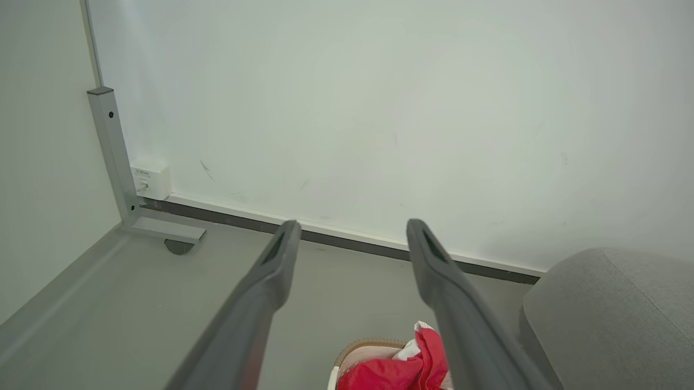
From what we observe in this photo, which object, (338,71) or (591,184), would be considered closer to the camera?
(338,71)

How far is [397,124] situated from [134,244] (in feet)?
2.474

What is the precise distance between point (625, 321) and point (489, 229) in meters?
0.393

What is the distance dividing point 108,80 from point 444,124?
821mm

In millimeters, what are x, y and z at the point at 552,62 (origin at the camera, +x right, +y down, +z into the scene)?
(445, -314, 553)

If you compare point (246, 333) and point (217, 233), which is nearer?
point (246, 333)

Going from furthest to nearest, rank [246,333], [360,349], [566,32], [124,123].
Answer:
[124,123], [566,32], [360,349], [246,333]

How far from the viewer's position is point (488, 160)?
2.236ft

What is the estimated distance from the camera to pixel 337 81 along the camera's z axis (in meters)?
0.599

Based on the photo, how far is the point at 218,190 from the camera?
76.8 centimetres

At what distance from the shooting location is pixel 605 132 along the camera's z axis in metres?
0.625

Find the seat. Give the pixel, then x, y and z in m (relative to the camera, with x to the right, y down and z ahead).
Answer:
(612,303), at (0.483, 0.177, 0.457)

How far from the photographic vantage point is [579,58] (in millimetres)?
546

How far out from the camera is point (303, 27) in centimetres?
54.6

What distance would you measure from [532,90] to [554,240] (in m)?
0.488

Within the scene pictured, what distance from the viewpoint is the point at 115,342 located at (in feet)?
1.624

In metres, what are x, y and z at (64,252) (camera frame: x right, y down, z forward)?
(-0.550, 0.090, 0.486)

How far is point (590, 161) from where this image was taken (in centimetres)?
66.5
